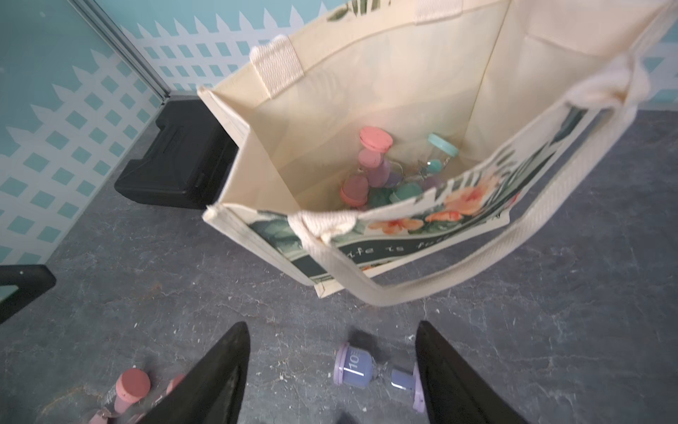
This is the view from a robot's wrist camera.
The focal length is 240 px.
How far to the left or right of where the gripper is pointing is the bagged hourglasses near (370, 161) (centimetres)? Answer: 4.6 centimetres right
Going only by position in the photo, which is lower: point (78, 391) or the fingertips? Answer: point (78, 391)
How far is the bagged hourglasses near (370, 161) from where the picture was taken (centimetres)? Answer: 31.4 centimetres
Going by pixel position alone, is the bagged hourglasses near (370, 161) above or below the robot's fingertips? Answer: above
